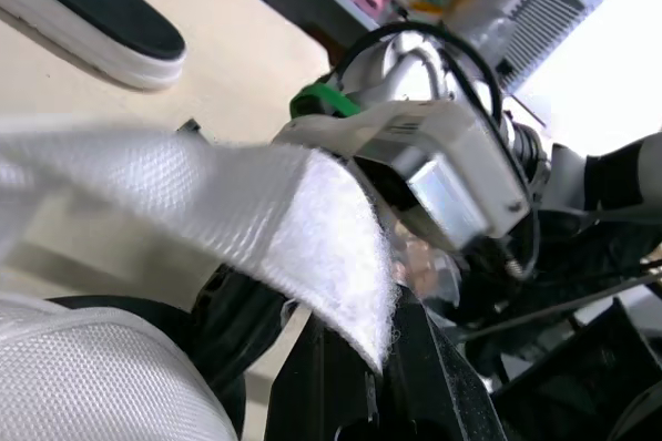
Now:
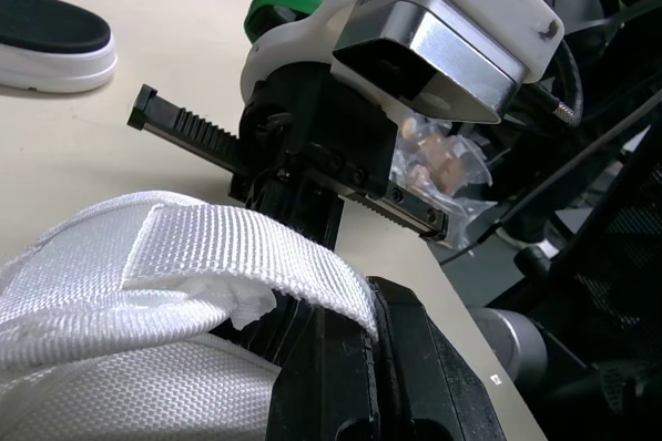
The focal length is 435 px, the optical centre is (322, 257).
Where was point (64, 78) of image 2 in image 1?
[131, 72]
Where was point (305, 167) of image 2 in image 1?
hidden
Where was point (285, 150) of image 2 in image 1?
hidden
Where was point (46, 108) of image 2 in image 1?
[103, 89]
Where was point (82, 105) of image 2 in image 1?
[134, 100]
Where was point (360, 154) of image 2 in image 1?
hidden
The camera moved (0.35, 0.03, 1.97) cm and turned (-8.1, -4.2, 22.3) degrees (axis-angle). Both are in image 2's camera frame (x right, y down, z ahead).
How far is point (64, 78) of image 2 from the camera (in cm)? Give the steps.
Match in image 1: (131, 72)
Lens distortion: small
Corrected for the turn = (131, 72) rotated by (8.1, 4.2, -22.3) degrees = (89, 89)
Shift in x = 89 - 64 = 25 px
Pixels from centre = 89 - 322 = -233 px
Depth = (focal length * move right - pixels from centre * move ahead) / shift = (435 * 0.35 - (-233) * 1.97) / 25 = (152.25 - (-459.01)) / 25 = 611.26 / 25 = 24.5 cm
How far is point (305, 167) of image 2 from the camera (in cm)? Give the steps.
Match in image 1: hidden, so can't triangulate
Depth by eye ≈ 13.9 cm
